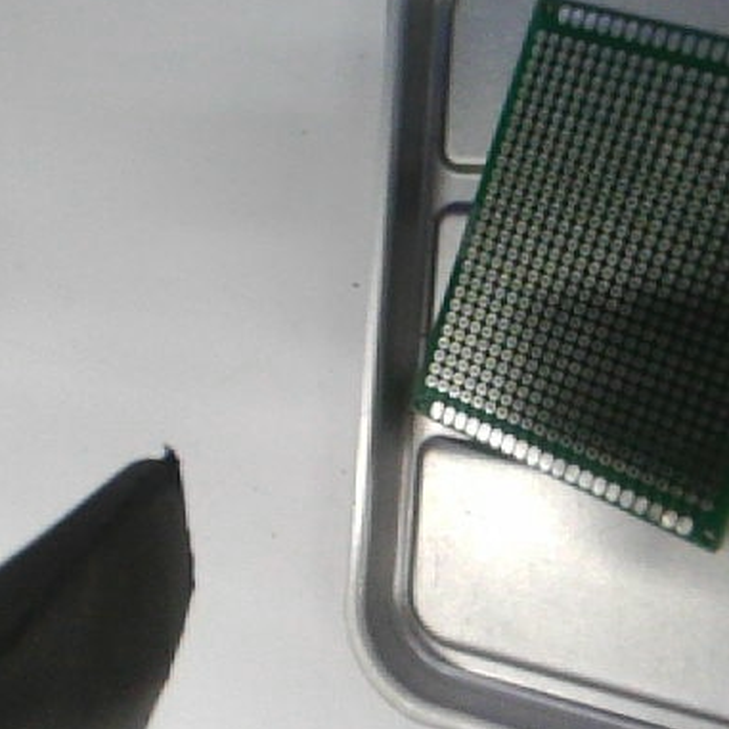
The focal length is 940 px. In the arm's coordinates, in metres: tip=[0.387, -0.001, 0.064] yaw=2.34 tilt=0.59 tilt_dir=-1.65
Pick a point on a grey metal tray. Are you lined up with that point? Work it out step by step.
Grey metal tray: pixel (398, 398)
Spot straight below the gripper: (597, 460)
Offset right in the picture ≈ -0.038 m
Offset up in the picture ≈ 0.011 m
Picture right, in the arm's axes = (cos(yaw), sin(yaw)) = (cos(2.34), sin(2.34)) = (-0.696, 0.718)
Picture up, in the arm's axes = (-sin(yaw), cos(yaw)) = (-0.718, -0.696)
Move = offset right * picture right + offset up * picture up = -0.038 * (-0.696, 0.718) + 0.011 * (-0.718, -0.696) = (0.019, -0.035) m
New position = tip + move = (0.387, -0.001) + (0.019, -0.035) = (0.406, -0.036) m
Distance to move = sqrt(0.019^2 + (-0.035)^2) = 0.040 m
Lined up (within 0.02 m)? 0.040 >= 0.02, so no
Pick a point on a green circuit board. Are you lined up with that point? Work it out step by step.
Green circuit board: pixel (657, 265)
Spot straight below the gripper: (597, 460)
Offset right in the picture ≈ 0.013 m
Offset up in the picture ≈ 0.033 m
Picture right, in the arm's axes = (cos(yaw), sin(yaw)) = (cos(2.34), sin(2.34)) = (-0.696, 0.718)
Picture up, in the arm's axes = (-sin(yaw), cos(yaw)) = (-0.718, -0.696)
Move = offset right * picture right + offset up * picture up = 0.013 * (-0.696, 0.718) + 0.033 * (-0.718, -0.696) = (-0.033, -0.014) m
New position = tip + move = (0.387, -0.001) + (-0.033, -0.014) = (0.354, -0.015) m
Distance to move = sqrt((-0.033)^2 + (-0.014)^2) = 0.036 m
Lined up (within 0.02 m)? 0.036 >= 0.02, so no
